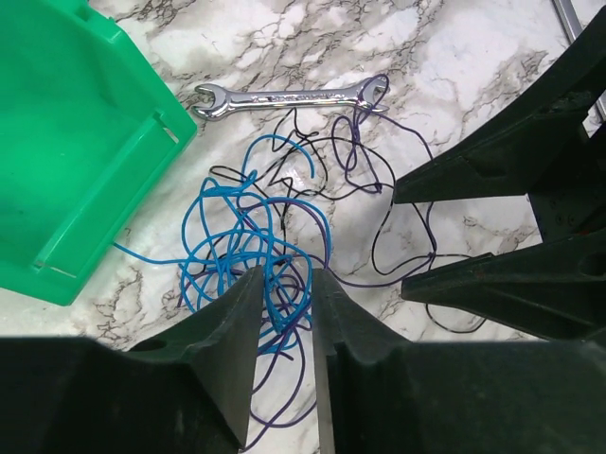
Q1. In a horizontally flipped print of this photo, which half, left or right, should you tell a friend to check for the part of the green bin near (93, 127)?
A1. right

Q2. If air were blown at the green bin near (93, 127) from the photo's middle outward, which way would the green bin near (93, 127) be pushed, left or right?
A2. left

